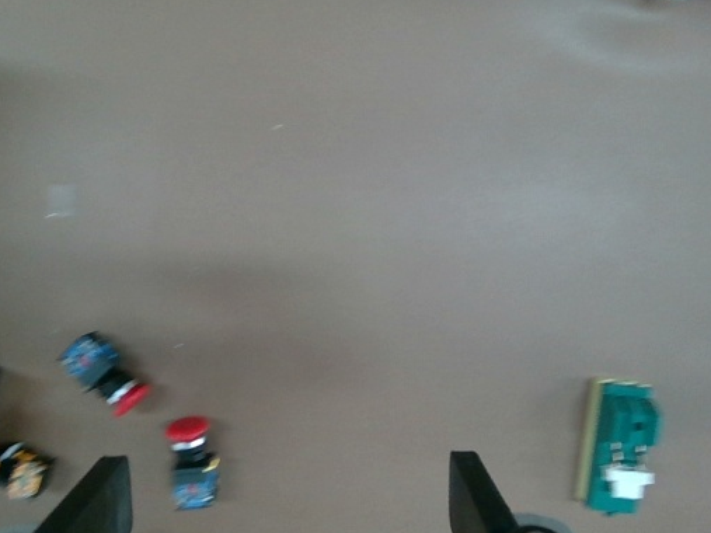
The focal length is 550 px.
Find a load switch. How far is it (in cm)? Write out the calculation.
Position in the image: (617, 442)
Opposite edges: (609, 513), (627, 381)
Apparent size = √((627 - 609)² + (513 - 381)²) = 133 px
True size ≈ 12.1 cm
Distance = focal length × true size / apparent size = 550 × 12.1 / 133 = 50.0 cm
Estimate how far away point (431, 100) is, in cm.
49.4
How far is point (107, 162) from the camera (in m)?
0.502
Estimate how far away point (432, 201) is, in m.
0.502
